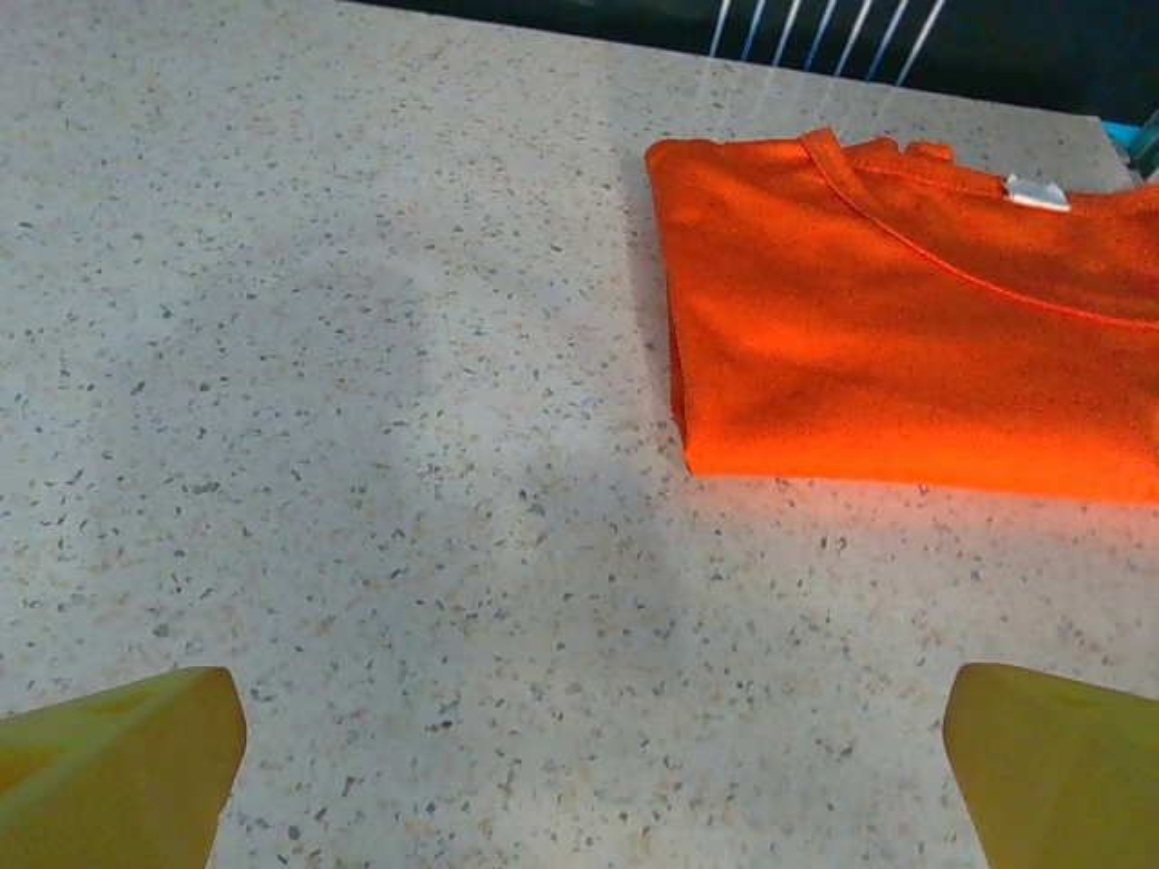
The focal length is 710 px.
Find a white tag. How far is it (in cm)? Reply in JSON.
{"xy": [1024, 190], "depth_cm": 28.1}
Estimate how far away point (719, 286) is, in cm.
24.5
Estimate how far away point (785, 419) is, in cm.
22.5
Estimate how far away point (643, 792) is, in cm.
18.7
